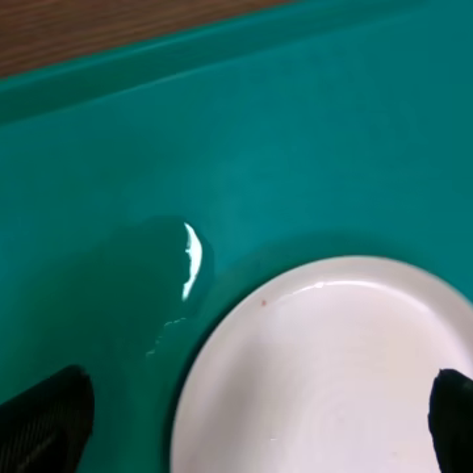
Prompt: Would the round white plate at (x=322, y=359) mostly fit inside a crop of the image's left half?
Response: no

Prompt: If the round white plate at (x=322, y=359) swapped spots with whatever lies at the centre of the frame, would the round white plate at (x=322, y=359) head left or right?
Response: left

